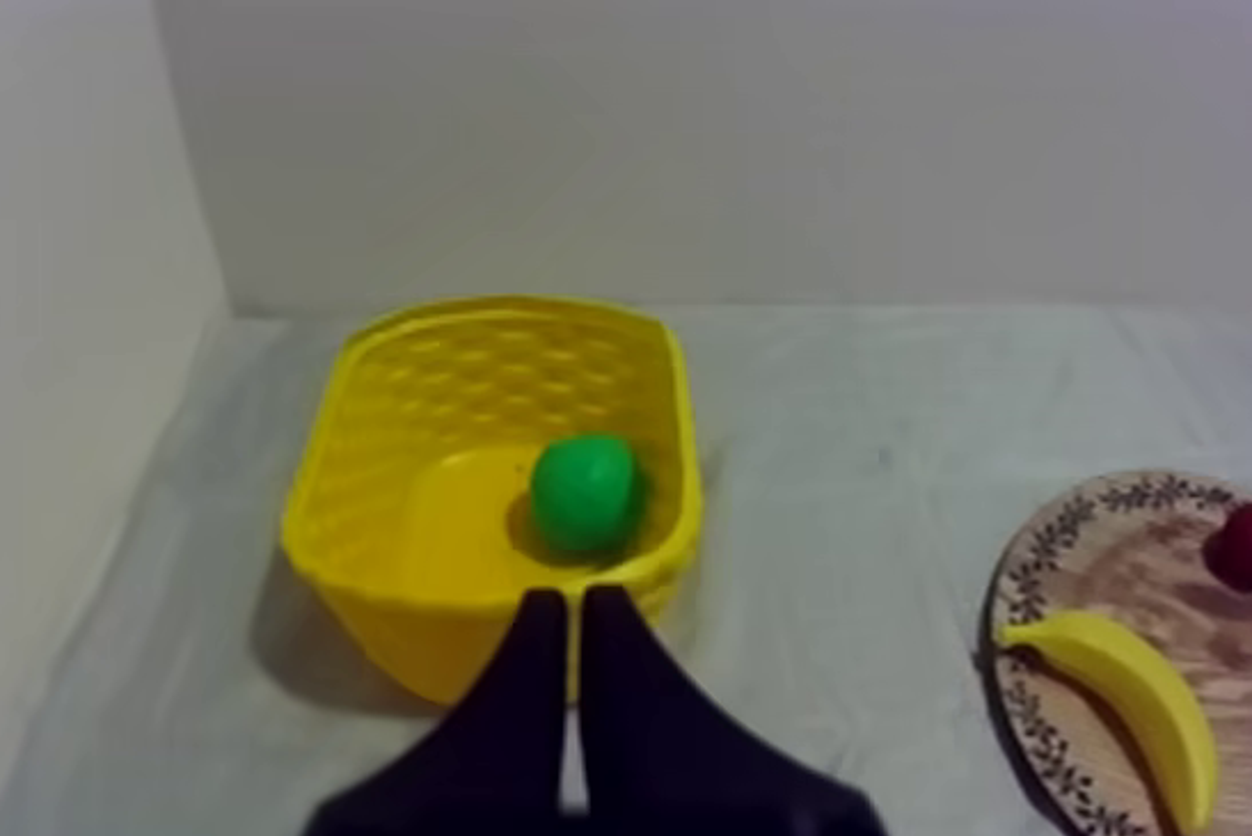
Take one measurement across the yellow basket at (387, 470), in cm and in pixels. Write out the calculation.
Real size: about 19.4 cm
Edges: (282, 523), (697, 470)
Size in pixels = sqrt((697 - 282)^2 + (523 - 470)^2) = 418 px
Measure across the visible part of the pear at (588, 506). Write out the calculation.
Real size: about 6.9 cm
Edges: (588, 436), (588, 557)
Size in pixels = 557 - 436 = 121 px
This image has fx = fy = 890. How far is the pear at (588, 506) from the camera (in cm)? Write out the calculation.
Depth = focal length * real size / size in pixels = 890 * 6.9 / 121 = 50.8 cm
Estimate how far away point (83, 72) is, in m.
0.501
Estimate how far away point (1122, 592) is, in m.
0.452
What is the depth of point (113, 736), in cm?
43.4
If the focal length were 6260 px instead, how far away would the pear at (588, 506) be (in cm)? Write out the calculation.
Depth = focal length * real size / size in pixels = 6260 * 6.9 / 121 = 357.0 cm
